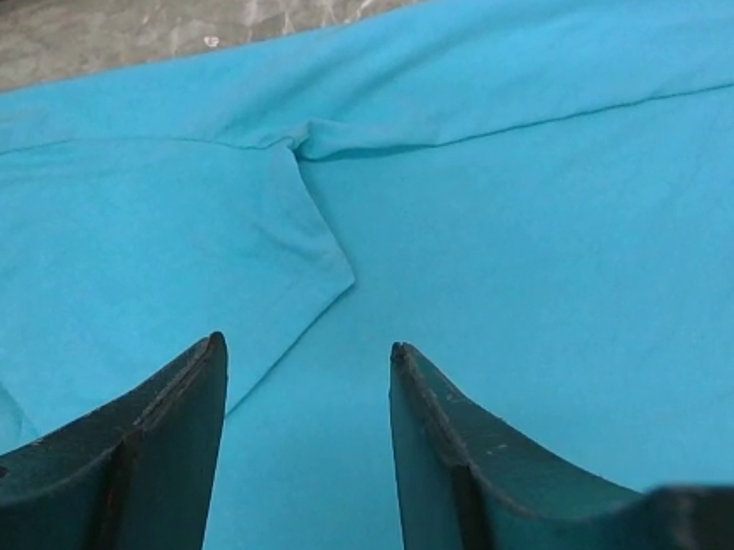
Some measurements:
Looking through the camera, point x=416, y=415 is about 10cm away.
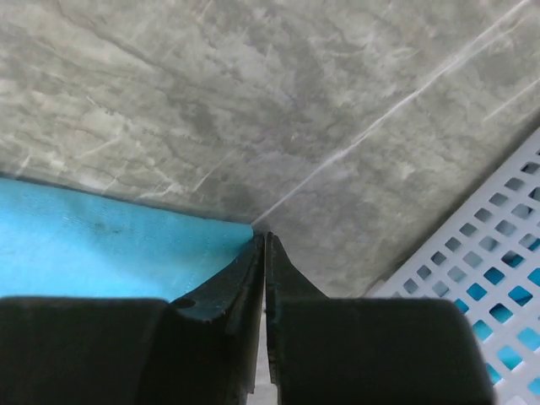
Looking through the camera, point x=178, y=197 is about 13cm away.
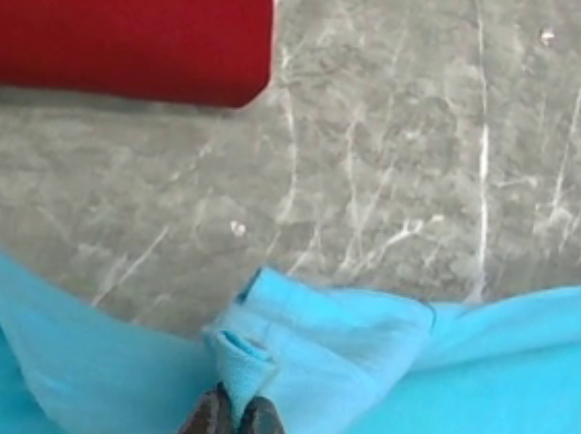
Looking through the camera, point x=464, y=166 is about 44cm away.
